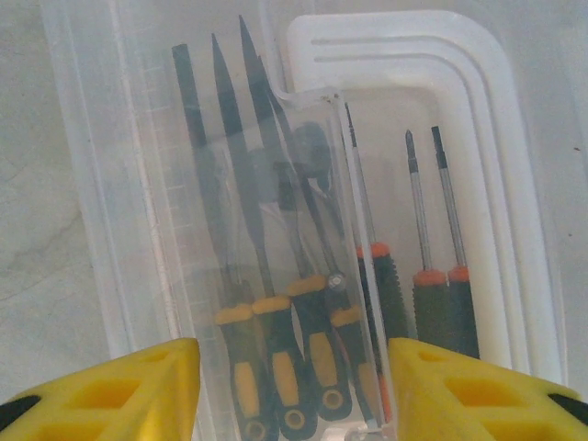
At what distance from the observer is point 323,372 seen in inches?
6.75

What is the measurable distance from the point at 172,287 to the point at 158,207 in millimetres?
48

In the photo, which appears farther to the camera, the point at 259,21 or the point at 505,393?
the point at 259,21

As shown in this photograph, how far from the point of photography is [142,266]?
0.209m

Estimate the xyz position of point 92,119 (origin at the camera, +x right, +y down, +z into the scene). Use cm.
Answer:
(-11.1, -5.7, 20.2)

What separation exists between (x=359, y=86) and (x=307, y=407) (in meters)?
0.191

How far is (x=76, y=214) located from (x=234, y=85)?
11.8 cm

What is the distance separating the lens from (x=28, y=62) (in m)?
0.192

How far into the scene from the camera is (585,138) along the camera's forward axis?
0.277 m

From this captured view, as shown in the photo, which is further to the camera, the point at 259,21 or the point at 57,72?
the point at 259,21

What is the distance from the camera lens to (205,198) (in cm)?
21.7

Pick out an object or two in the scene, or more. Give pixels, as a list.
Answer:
- box [482,119]
- clear lid [303,147]

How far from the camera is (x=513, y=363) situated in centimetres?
25.5

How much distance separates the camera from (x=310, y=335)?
0.572 feet

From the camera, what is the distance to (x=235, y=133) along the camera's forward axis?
0.720ft

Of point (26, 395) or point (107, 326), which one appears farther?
point (107, 326)

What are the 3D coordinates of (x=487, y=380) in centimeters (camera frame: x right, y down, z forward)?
(3.9, 3.1, 7.0)

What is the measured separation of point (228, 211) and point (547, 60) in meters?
0.262
